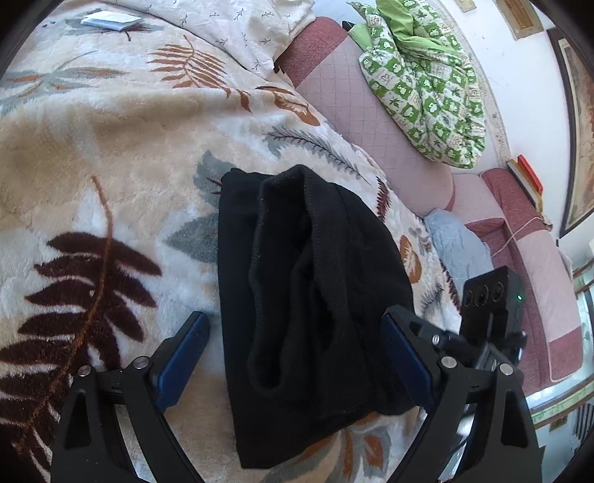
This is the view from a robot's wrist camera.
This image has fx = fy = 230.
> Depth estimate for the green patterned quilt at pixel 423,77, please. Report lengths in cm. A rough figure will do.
~35 centimeters
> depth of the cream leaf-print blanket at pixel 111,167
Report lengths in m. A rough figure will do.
~0.09 meters
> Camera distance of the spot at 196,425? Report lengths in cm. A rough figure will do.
~8 centimeters
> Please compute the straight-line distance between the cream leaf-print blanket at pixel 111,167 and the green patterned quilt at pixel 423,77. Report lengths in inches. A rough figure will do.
~23 inches
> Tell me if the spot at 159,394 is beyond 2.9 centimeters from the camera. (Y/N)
Y
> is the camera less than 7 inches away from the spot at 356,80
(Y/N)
N
